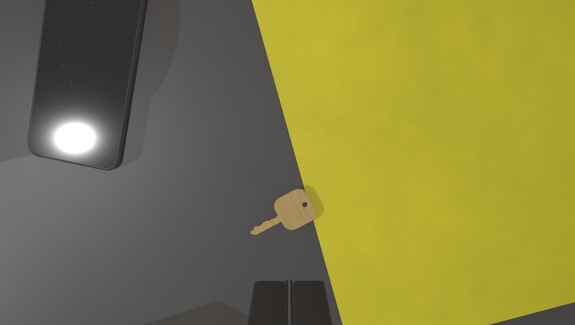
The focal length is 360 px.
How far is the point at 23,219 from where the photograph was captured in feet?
0.92

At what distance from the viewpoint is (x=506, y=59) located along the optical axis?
0.27 metres

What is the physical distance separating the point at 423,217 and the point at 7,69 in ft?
1.09

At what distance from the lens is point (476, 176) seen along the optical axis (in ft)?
0.91

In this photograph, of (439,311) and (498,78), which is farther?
(439,311)

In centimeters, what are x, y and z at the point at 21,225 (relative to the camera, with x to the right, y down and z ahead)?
(-20.6, 4.9, 28.0)

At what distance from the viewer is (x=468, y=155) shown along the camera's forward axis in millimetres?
276

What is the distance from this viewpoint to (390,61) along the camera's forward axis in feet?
0.87

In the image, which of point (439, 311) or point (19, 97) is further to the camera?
point (439, 311)

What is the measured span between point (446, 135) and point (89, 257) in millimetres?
292

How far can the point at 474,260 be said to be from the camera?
287mm

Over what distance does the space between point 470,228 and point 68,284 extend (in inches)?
12.62

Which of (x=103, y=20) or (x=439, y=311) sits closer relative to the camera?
(x=103, y=20)

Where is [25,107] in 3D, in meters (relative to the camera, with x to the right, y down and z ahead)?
(-0.195, -0.041, 0.269)

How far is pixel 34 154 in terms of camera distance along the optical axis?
0.870 feet

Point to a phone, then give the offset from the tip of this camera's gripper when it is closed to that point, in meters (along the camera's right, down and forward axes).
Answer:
(85, 80), offset (-0.145, -0.104, 0.134)

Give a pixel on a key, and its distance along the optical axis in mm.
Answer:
[290, 211], 277 mm

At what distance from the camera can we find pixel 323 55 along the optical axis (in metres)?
0.27

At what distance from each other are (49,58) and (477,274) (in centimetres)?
36.1
